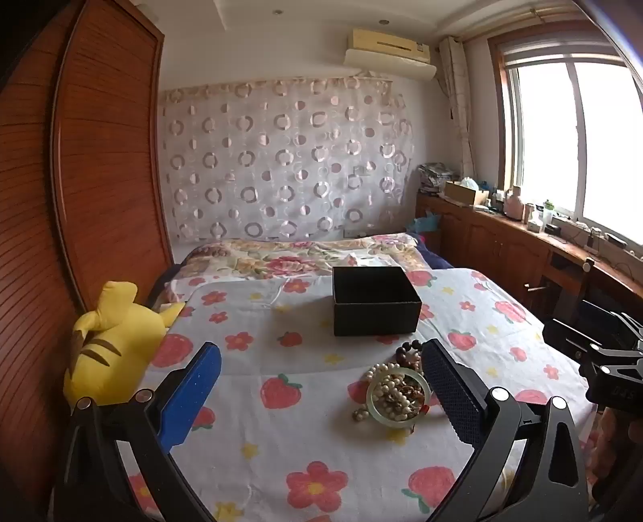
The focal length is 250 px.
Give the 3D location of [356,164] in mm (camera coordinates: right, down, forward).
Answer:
(317, -963, 2033)

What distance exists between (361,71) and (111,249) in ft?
7.57

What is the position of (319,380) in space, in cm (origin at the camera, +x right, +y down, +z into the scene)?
(-0.2, 13.0, 28.0)

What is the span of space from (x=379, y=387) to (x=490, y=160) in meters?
2.24

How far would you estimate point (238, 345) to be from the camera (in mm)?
337

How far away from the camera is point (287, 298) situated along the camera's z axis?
0.46 meters

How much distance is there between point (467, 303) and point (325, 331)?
0.28 meters

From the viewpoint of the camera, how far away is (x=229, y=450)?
0.610 ft

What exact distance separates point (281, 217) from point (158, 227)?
1203 millimetres

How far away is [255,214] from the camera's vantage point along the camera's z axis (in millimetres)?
2086

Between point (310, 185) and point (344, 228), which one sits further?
point (344, 228)

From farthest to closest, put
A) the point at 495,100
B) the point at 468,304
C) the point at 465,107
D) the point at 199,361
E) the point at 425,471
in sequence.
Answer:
1. the point at 465,107
2. the point at 495,100
3. the point at 468,304
4. the point at 425,471
5. the point at 199,361

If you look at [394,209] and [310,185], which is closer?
[310,185]

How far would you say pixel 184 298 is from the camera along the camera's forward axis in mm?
839

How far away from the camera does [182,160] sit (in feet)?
5.74

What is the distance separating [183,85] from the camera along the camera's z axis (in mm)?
1444

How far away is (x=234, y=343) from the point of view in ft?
1.12

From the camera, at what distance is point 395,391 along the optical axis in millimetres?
237

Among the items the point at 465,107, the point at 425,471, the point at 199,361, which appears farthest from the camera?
the point at 465,107

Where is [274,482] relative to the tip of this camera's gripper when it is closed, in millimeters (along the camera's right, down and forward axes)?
(-41, 153, 29)

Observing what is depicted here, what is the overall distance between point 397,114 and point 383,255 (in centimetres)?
151.3

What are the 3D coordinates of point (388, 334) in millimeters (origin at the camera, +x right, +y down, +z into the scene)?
(101, 92, 355)

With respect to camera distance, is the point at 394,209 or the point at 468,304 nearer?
the point at 468,304

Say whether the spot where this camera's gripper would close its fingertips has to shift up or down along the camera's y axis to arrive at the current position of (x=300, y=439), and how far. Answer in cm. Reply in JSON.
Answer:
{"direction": "down", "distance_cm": 13.1}

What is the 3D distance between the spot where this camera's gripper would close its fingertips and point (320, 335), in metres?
0.24

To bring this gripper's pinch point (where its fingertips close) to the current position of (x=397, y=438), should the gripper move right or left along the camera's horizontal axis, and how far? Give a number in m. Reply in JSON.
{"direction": "right", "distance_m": 0.077}

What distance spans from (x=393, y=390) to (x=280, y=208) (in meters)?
2.04
